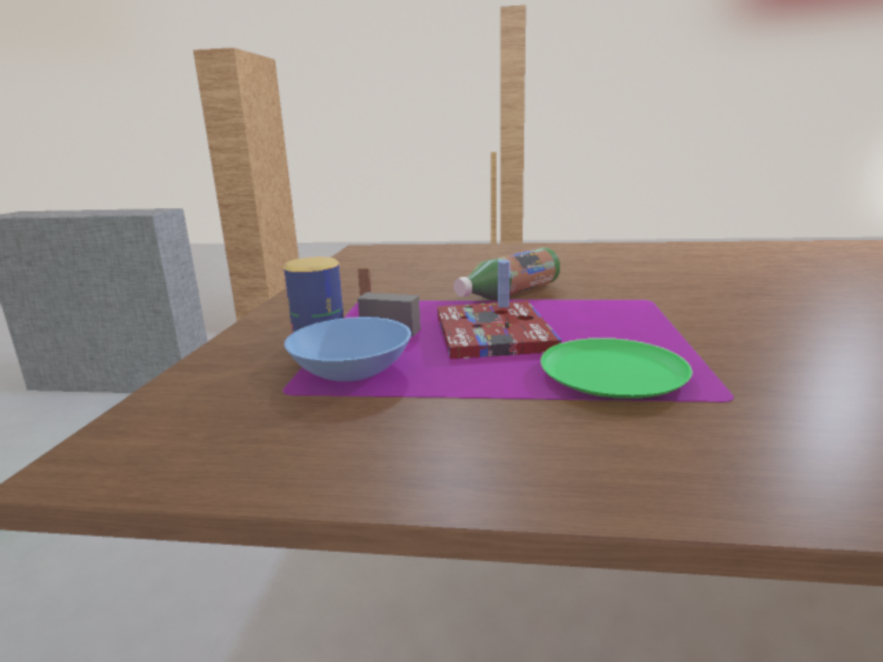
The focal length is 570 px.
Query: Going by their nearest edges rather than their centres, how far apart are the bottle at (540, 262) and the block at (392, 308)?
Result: 11.5 centimeters
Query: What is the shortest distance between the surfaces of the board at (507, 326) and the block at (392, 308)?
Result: 3.0 centimeters
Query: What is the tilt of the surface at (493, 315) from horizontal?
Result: 3°
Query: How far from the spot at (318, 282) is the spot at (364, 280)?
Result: 19.7 centimeters
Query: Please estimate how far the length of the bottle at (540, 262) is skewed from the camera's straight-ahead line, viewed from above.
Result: 51°
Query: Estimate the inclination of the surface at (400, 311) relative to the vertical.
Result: 0°
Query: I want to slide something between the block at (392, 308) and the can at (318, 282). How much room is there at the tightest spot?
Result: 2.2 centimeters
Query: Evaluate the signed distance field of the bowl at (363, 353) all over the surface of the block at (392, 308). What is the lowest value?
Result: 5.3 centimeters
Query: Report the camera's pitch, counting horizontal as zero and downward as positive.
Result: 19°
